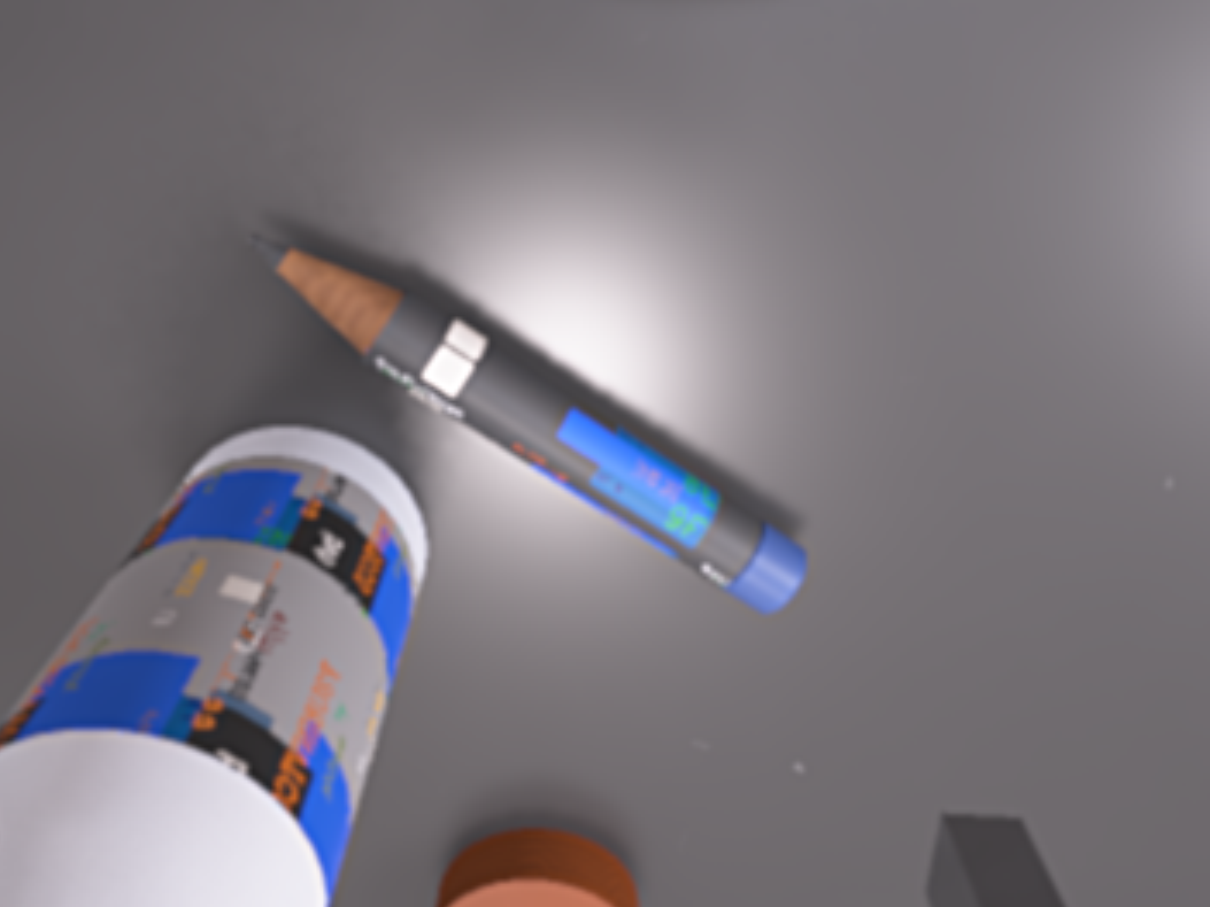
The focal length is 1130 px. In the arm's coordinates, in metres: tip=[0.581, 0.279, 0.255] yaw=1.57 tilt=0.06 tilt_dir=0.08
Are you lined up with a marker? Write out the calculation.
Marker: at (549, 429)
Where the gripper would land: (547, 296)
Gap right in the image: about 0.002 m
Gap up in the image: about -0.024 m
Image right, in the arm's axes = (cos(yaw), sin(yaw)) = (cos(1.57), sin(1.57)) = (0.001, 1.000)
Image up, in the arm's axes = (-sin(yaw), cos(yaw)) = (-1.000, 0.001)
Move = gap right * image right + gap up * image up = 0.002 * (0.001, 1.000) + (-0.024) * (-1.000, 0.001) = (0.024, 0.002) m
Goal = tip + move = (0.581, 0.279) + (0.024, 0.002) = (0.605, 0.281) m
Distance to move = sqrt(0.024^2 + 0.002^2) = 0.024 m
Lined up (within 0.02 m)? 0.024 >= 0.02, so no
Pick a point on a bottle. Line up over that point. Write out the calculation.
Bottle: at (174, 794)
Where the gripper would land: (547, 296)
Gap right in the image: about -0.045 m
Gap up in the image: about -0.037 m
Image right, in the arm's axes = (cos(yaw), sin(yaw)) = (cos(1.57), sin(1.57)) = (0.001, 1.000)
Image up, in the arm's axes = (-sin(yaw), cos(yaw)) = (-1.000, 0.001)
Move = gap right * image right + gap up * image up = -0.045 * (0.001, 1.000) + (-0.037) * (-1.000, 0.001) = (0.037, -0.045) m
Goal = tip + move = (0.581, 0.279) + (0.037, -0.045) = (0.618, 0.234) m
Distance to move = sqrt(0.037^2 + (-0.045)^2) = 0.058 m
Lined up before moving (within 0.02 m)? 0.058 >= 0.02, so no
